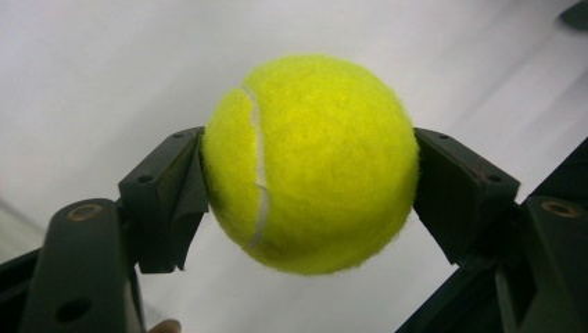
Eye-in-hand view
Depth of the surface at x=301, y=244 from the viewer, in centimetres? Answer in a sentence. I'd estimate 8.2 centimeters.
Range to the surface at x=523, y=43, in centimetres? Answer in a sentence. The surface at x=523, y=43 sits about 21.1 centimeters away.
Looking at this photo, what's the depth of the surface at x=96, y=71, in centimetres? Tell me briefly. 17.7 centimeters from the camera.
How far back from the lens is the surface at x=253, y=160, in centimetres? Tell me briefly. Roughly 8.1 centimeters from the viewpoint.
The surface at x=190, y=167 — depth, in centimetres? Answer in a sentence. It's roughly 9.4 centimeters from the lens.
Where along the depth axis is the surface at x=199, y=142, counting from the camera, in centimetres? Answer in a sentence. The camera is 10.2 centimeters from the surface at x=199, y=142.
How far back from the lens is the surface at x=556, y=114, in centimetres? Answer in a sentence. That's 22.3 centimeters.
